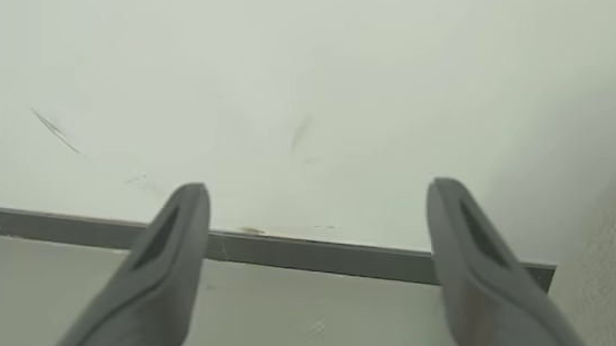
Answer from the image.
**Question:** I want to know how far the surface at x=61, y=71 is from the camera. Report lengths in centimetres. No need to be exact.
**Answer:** 48 cm

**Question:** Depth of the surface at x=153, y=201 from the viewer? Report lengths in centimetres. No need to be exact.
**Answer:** 57 cm

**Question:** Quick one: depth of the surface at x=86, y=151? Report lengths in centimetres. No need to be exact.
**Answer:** 54 cm

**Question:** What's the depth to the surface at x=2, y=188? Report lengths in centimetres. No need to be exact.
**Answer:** 62 cm

